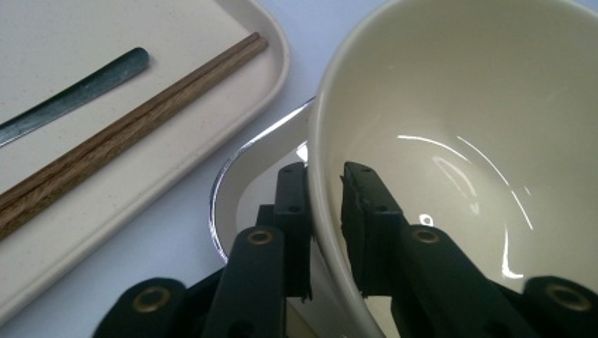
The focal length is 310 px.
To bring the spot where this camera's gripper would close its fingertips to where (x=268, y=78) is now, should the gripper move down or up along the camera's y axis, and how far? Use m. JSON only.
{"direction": "up", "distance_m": 0.049}

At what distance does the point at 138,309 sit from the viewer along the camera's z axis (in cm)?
5.3

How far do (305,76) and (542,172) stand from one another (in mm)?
108

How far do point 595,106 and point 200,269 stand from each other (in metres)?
0.149

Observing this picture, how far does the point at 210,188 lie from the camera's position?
12.6 cm

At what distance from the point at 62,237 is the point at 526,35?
0.173 metres

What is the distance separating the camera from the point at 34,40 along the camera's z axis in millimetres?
131

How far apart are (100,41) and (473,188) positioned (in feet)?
0.559

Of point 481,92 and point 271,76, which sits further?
point 271,76

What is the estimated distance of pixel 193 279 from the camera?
0.114 m

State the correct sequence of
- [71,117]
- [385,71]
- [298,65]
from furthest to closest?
1. [298,65]
2. [71,117]
3. [385,71]

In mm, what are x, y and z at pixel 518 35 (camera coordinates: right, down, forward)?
(72, -44, 100)

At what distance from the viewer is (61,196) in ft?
0.366

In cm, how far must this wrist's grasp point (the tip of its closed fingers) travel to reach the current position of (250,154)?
3.0

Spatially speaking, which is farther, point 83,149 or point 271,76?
point 271,76

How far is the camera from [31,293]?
0.331ft

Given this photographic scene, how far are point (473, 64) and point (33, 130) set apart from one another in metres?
0.168

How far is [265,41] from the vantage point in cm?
14.3

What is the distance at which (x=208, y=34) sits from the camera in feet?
0.478

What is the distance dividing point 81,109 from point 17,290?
0.069 meters

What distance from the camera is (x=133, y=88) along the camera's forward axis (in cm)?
13.1

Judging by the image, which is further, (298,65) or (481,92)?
(298,65)

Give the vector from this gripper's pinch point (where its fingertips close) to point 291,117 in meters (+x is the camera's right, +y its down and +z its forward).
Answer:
(-0.012, -0.027, 0.009)

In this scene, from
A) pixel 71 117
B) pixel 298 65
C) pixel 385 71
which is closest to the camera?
pixel 385 71

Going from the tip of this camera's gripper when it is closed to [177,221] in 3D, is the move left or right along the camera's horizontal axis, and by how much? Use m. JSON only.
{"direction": "left", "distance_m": 0.056}

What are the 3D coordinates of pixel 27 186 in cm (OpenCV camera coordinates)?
(-9.4, 0.6, 10.6)

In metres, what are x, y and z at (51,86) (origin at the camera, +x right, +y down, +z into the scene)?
(-0.102, -0.034, 0.126)
